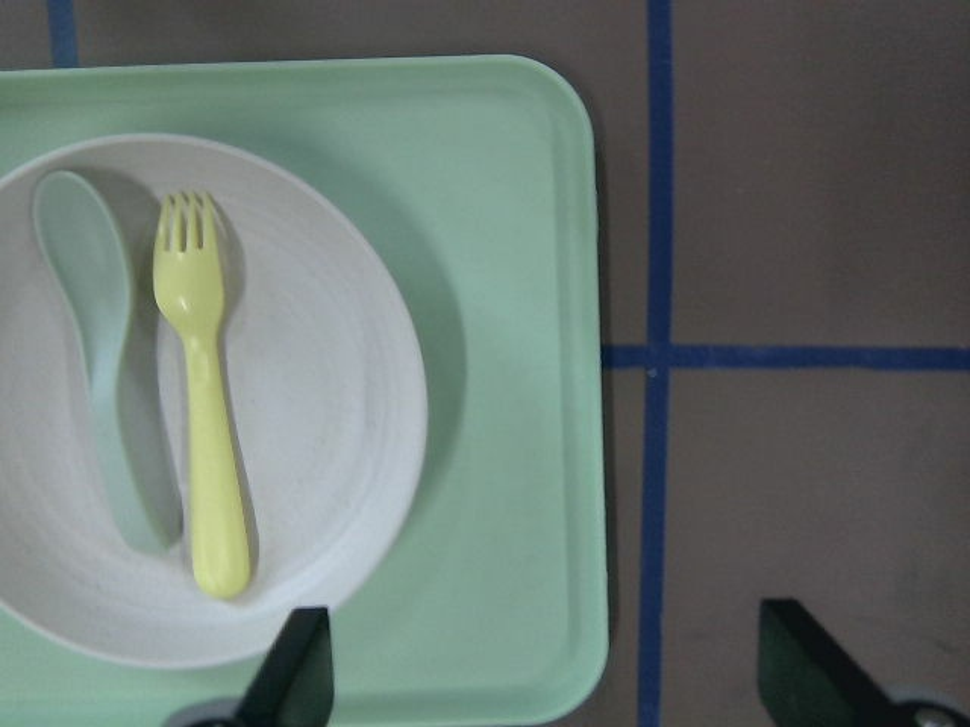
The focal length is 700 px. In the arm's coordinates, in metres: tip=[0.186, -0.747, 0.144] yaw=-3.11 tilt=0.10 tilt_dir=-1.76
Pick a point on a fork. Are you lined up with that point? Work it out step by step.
Fork: pixel (187, 268)
Where the gripper would land: (513, 504)
Offset right in the image ~ -0.122 m
Offset up in the image ~ 0.097 m
Image right, in the arm's axes = (cos(yaw), sin(yaw)) = (cos(-3.11), sin(-3.11)) = (-1.000, -0.032)
Image up, in the arm's axes = (-sin(yaw), cos(yaw)) = (0.032, -1.000)
Move = offset right * image right + offset up * image up = -0.122 * (-1.000, -0.032) + 0.097 * (0.032, -1.000) = (0.125, -0.093) m
Target = tip + move = (0.186, -0.747) + (0.125, -0.093) = (0.311, -0.840) m
Length of the move = sqrt(0.125**2 + (-0.093)**2) = 0.156 m
Lined up (within 0.02 m)? 0.156 >= 0.02, so no
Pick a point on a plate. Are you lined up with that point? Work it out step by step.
Plate: pixel (325, 371)
Where the gripper would land: (513, 504)
Offset right in the image ~ -0.075 m
Offset up in the image ~ 0.056 m
Image right, in the arm's axes = (cos(yaw), sin(yaw)) = (cos(-3.11), sin(-3.11)) = (-1.000, -0.032)
Image up, in the arm's axes = (-sin(yaw), cos(yaw)) = (0.032, -1.000)
Move = offset right * image right + offset up * image up = -0.075 * (-1.000, -0.032) + 0.056 * (0.032, -1.000) = (0.077, -0.054) m
Target = tip + move = (0.186, -0.747) + (0.077, -0.054) = (0.263, -0.801) m
Length of the move = sqrt(0.077**2 + (-0.054)**2) = 0.094 m
Lined up (within 0.02 m)? 0.094 >= 0.02, so no
